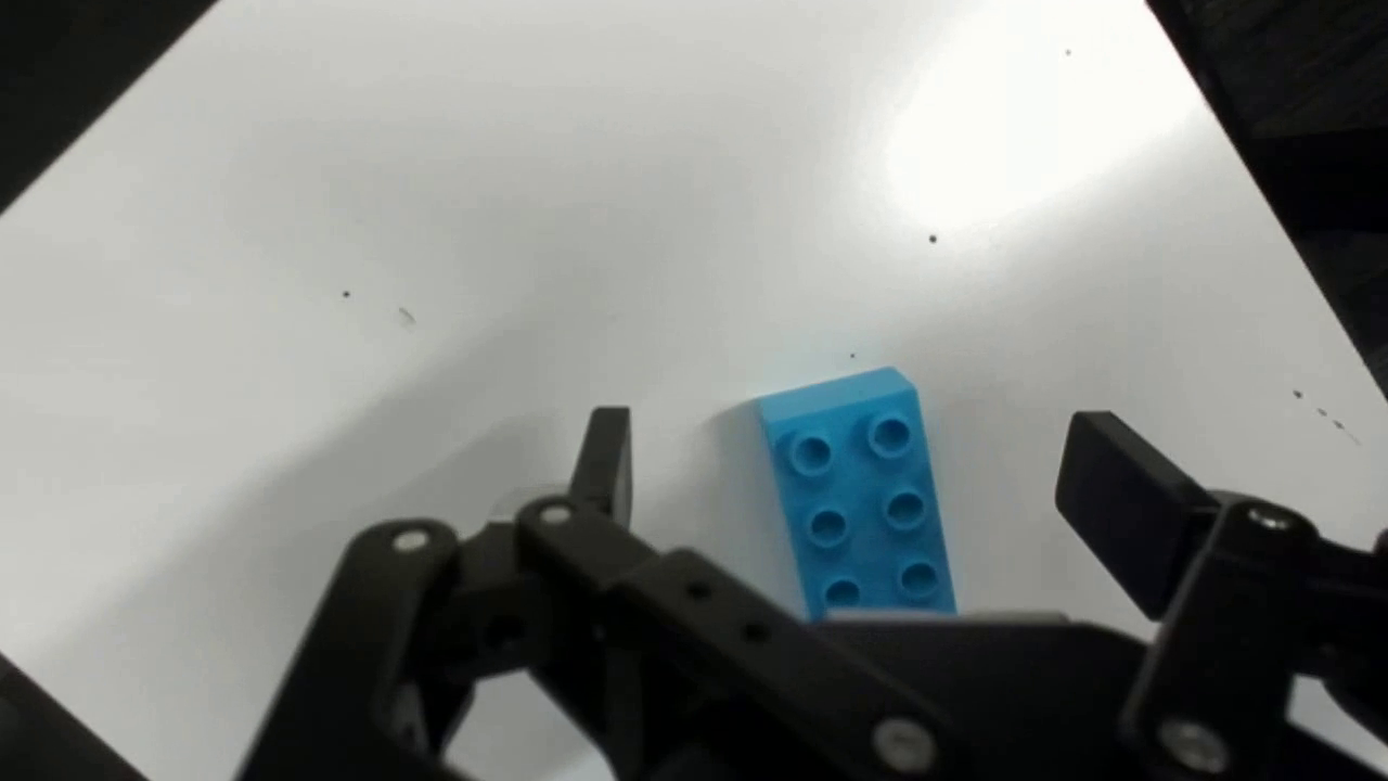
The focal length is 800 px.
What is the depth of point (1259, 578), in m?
0.09
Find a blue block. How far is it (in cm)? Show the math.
Pixel: (863, 498)
Opposite edges: (785, 518), (935, 487)
Size in pixels = √((935 − 785)² + (518 − 487)²) = 153 px
Actual size ≈ 3.4 cm
Depth = focal length × actual size ÷ size in pixels = 800 × 3.4 ÷ 153 = 17.8 cm
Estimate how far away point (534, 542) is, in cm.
10.9
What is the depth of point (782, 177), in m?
0.18
